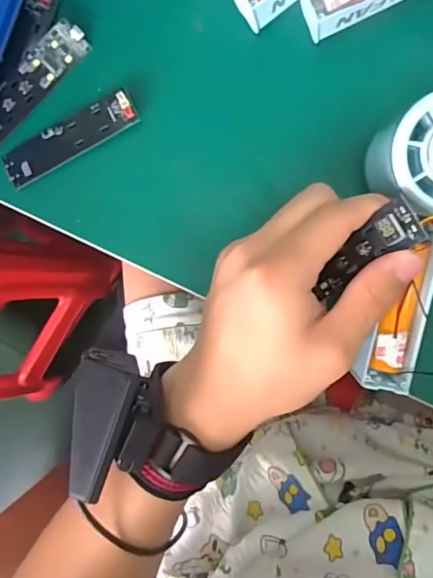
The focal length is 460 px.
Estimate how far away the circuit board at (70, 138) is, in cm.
28.8
